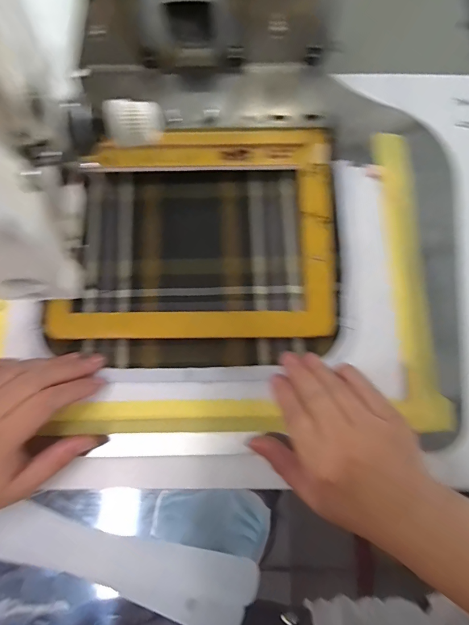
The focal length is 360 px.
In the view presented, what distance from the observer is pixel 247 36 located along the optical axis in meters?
0.29

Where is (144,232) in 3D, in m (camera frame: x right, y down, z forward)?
(-0.076, -0.067, 0.312)

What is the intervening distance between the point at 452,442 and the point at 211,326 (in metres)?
0.20

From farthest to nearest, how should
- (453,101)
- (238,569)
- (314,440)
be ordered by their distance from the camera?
1. (453,101)
2. (238,569)
3. (314,440)

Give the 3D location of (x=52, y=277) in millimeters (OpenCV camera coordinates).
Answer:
(-95, -18, 192)

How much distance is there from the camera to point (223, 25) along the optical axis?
292mm

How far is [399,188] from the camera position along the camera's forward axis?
0.32 meters

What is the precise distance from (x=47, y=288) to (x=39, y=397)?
0.290ft

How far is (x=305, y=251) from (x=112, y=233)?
0.16 metres

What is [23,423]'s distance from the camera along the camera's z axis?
23.1cm

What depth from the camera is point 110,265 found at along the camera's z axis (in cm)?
31.0

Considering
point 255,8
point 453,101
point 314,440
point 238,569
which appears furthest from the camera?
point 453,101

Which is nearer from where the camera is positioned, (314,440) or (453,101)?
(314,440)

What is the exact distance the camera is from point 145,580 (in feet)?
0.82

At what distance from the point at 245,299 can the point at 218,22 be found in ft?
0.69

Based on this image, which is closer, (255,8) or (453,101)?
(255,8)

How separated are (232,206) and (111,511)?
259 mm

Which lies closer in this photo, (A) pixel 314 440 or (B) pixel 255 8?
(A) pixel 314 440

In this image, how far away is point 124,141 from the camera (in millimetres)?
176

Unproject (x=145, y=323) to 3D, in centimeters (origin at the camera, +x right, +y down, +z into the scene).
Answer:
(-6.7, 0.9, 27.7)

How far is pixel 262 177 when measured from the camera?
1.060ft

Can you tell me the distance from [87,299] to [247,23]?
0.796ft

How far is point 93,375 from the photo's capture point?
10.91 inches
